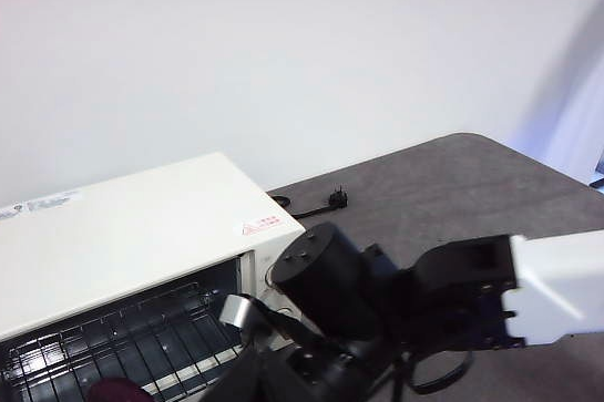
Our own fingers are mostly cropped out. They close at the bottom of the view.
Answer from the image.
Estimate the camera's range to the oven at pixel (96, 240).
Estimated at 51.5 cm.
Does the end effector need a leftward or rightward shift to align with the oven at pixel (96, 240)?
Left!
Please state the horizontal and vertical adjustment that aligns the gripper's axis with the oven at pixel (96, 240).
Move 16.7 cm left and 8.8 cm down.
